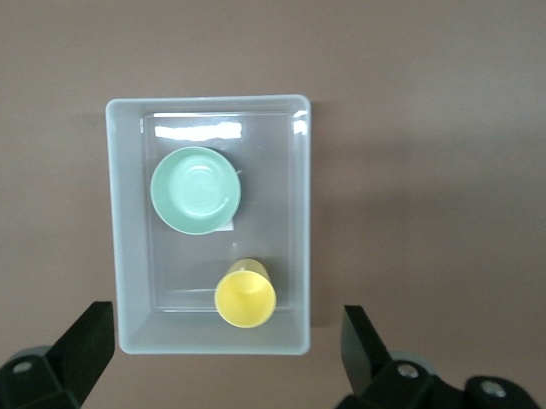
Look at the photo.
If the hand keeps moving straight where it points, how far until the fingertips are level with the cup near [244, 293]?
34.1 cm forward.
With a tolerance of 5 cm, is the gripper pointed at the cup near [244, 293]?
no
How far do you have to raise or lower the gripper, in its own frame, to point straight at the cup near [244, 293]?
11.8 cm down.
